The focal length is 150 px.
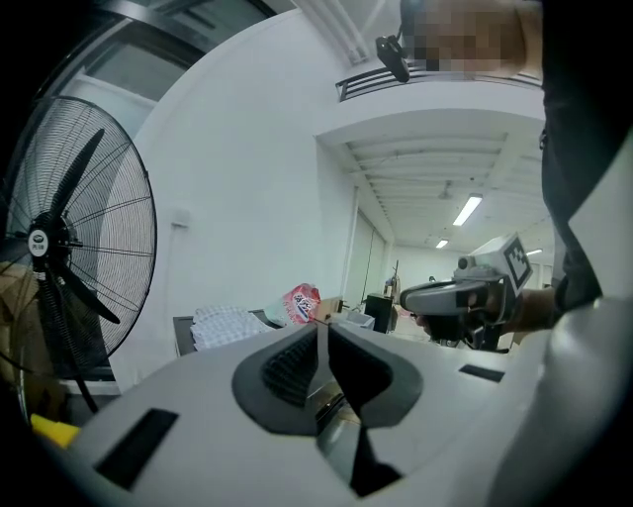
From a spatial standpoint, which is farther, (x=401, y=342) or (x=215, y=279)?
(x=215, y=279)

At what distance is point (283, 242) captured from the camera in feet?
3.798

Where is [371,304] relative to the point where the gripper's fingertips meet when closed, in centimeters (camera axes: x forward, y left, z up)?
(209.5, -80.4, -77.8)

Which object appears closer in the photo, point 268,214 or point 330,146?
point 268,214

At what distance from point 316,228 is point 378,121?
1.168m

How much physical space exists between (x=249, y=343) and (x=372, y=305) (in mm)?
2424

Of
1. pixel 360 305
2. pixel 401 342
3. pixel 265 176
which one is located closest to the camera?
pixel 401 342

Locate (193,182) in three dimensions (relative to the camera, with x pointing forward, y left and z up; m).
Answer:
(0.587, 0.648, 0.355)

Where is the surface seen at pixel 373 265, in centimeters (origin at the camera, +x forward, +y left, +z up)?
(419.1, -156.2, -41.0)

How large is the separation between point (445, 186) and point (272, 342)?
295.4 cm

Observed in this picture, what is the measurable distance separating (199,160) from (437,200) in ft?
11.236

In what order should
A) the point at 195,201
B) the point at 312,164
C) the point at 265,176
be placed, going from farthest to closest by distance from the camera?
the point at 312,164 > the point at 265,176 > the point at 195,201

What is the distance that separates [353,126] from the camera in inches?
44.08

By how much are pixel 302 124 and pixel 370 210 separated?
243.7cm

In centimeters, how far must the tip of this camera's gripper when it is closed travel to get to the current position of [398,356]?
6.1

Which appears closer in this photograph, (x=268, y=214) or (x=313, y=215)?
(x=268, y=214)

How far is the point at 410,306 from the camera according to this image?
0.507ft

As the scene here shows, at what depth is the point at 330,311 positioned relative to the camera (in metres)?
1.895

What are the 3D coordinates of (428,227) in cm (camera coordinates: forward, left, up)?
(368.9, -312.0, 70.5)

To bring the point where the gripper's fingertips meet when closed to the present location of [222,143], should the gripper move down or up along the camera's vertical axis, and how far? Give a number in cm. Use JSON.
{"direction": "up", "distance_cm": 68.6}

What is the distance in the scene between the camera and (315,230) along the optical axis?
149.9cm

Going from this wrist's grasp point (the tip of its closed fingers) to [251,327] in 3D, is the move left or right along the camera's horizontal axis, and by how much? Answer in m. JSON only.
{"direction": "left", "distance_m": 0.223}

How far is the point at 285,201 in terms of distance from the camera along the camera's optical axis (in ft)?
3.707

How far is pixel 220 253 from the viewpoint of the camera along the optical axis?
29.81 inches

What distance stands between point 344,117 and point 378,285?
475.0 cm

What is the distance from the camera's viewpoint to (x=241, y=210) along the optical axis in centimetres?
84.2

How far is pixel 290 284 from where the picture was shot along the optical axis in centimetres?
126.3
